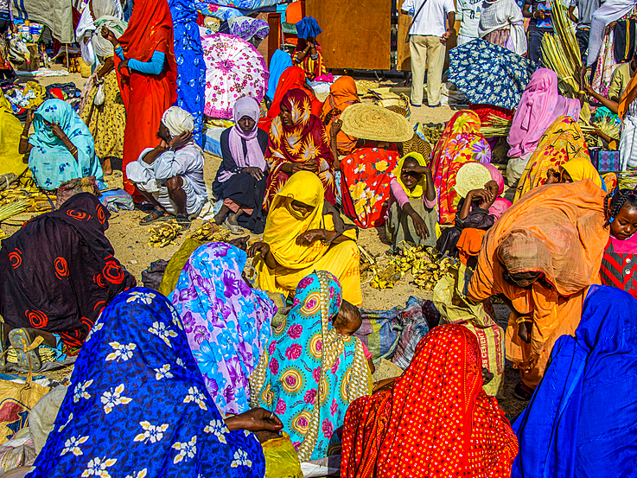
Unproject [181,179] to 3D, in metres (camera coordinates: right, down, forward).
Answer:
(-1.61, -0.70, 7.13)

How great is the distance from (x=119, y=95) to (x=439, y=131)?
4655mm

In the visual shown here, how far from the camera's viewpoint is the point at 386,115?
7.60 meters

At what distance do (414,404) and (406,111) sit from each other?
7.68 m

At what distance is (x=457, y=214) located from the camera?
592cm

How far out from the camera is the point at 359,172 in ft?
22.3

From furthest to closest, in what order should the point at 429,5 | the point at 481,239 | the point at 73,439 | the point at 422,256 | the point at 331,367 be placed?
1. the point at 429,5
2. the point at 422,256
3. the point at 481,239
4. the point at 331,367
5. the point at 73,439

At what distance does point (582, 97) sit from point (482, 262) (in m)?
6.52

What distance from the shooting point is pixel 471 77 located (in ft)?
28.7

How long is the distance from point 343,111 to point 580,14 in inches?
311

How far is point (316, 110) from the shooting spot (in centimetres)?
720

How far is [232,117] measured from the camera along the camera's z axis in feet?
32.8

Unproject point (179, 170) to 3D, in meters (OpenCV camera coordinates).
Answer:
(-1.65, -0.81, 7.22)

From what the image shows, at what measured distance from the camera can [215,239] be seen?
6.14 metres

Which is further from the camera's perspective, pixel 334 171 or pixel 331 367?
pixel 334 171

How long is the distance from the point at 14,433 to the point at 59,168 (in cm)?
476

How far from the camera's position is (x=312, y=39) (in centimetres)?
1072

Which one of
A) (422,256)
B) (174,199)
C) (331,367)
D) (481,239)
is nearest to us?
(331,367)

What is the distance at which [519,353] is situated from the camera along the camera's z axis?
412 cm

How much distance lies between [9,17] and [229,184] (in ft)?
32.0

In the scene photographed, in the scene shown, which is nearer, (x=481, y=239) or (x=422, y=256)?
(x=481, y=239)

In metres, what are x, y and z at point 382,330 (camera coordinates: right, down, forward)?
(0.49, 0.70, 4.66)

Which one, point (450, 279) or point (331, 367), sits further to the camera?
point (450, 279)
